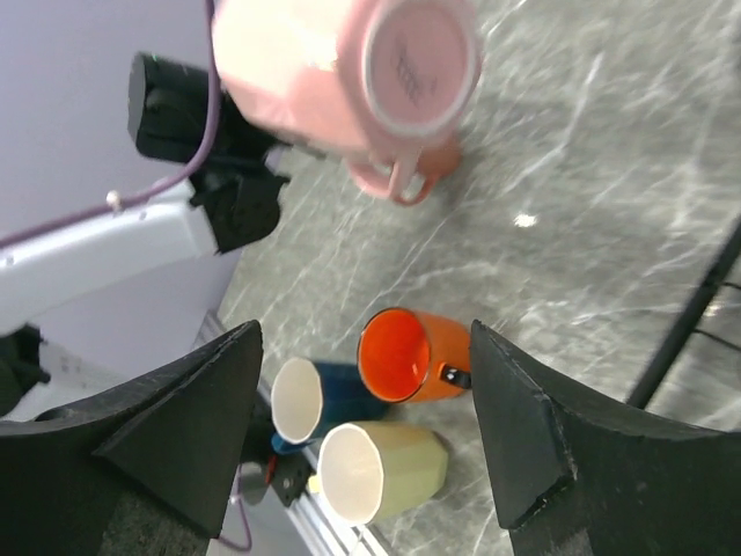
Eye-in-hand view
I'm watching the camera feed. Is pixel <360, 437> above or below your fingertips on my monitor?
below

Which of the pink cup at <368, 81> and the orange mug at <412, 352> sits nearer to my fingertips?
pink cup

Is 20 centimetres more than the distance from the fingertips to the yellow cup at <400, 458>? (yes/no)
no

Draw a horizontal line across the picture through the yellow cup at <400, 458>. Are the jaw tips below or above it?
above

